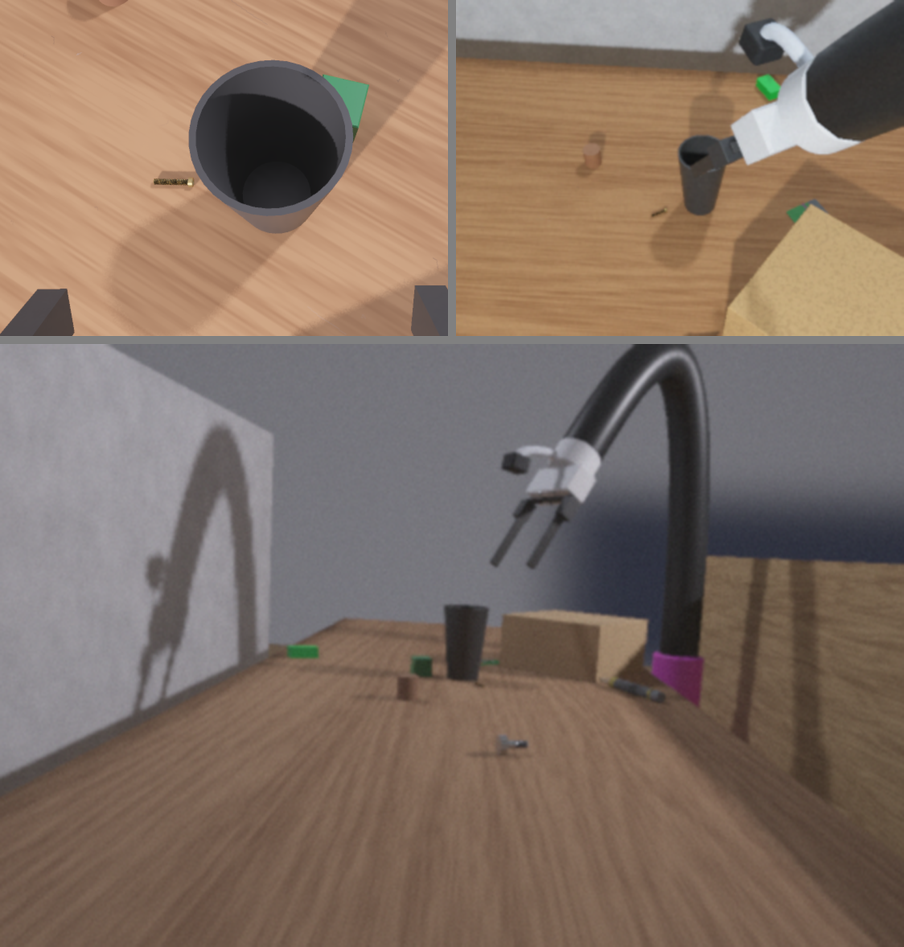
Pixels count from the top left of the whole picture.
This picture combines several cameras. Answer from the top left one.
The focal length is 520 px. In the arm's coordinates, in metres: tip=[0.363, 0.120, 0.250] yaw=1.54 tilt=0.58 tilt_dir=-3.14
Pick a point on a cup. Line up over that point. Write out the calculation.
Cup: at (271, 142)
Spot straight below the gripper: (267, 312)
Error right in the image ~ 0.004 m
Error up in the image ~ 0.093 m
Image right, in the arm's axes = (cos(yaw), sin(yaw)) = (cos(1.54), sin(1.54)) = (0.031, 1.000)
Image up, in the arm's axes = (-sin(yaw), cos(yaw)) = (-1.000, 0.031)
Move = error right * image right + error up * image up = 0.004 * (0.031, 1.000) + 0.093 * (-1.000, 0.031) = (-0.093, 0.007) m
Goal = tip + move = (0.363, 0.120) + (-0.093, 0.007) = (0.270, 0.127) m
Distance to move = sqrt((-0.093)**2 + 0.007**2) = 0.093 m
Already lined up (within 0.02 m)? 0.093 >= 0.02, so no
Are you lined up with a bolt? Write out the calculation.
Bolt: at (174, 182)
Spot straight below the gripper: (267, 312)
Error right in the image ~ -0.056 m
Error up in the image ~ 0.078 m
Image right, in the arm's axes = (cos(yaw), sin(yaw)) = (cos(1.54), sin(1.54)) = (0.031, 1.000)
Image up, in the arm's axes = (-sin(yaw), cos(yaw)) = (-1.000, 0.031)
Move = error right * image right + error up * image up = -0.056 * (0.031, 1.000) + 0.078 * (-1.000, 0.031) = (-0.080, -0.054) m
Goal = tip + move = (0.363, 0.120) + (-0.080, -0.054) = (0.283, 0.066) m
Distance to move = sqrt((-0.080)**2 + (-0.054)**2) = 0.097 m
Lined up (within 0.02 m)? 0.097 >= 0.02, so no
